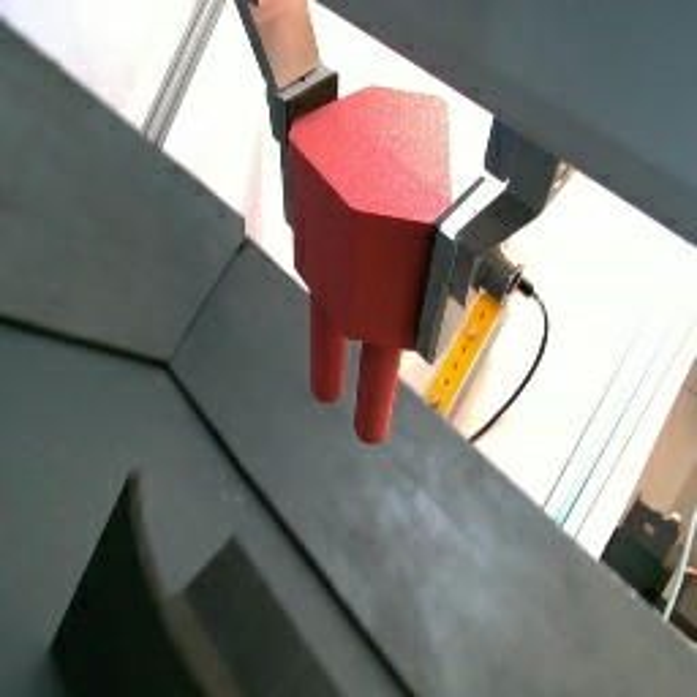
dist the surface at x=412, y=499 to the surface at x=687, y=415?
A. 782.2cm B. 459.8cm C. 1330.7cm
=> B
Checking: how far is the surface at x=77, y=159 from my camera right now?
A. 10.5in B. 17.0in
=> B
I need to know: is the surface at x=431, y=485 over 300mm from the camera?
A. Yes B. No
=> A
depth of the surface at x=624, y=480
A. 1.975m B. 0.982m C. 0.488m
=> C
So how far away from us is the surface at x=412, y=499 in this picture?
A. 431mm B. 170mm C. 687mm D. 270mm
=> A
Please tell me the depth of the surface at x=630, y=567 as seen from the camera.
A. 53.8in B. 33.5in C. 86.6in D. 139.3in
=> D
